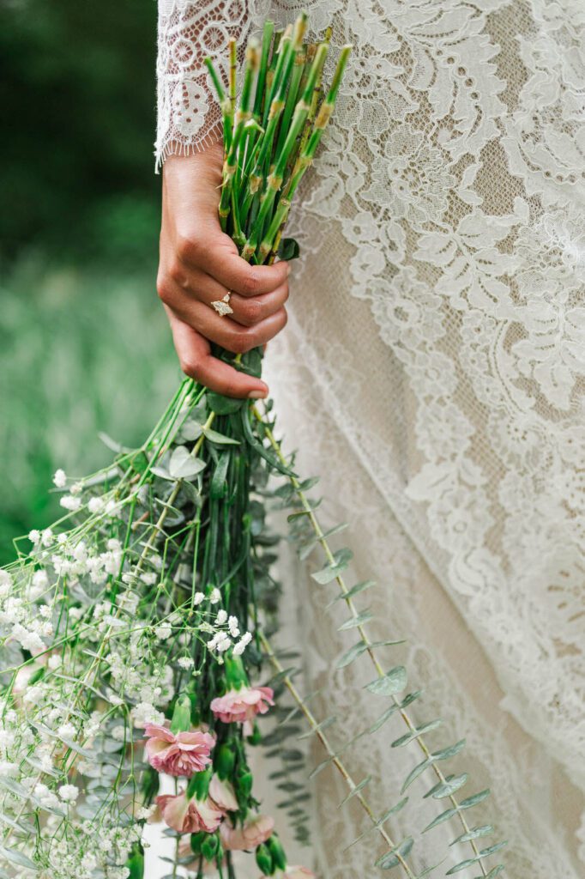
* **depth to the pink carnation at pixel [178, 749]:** 0.75m.
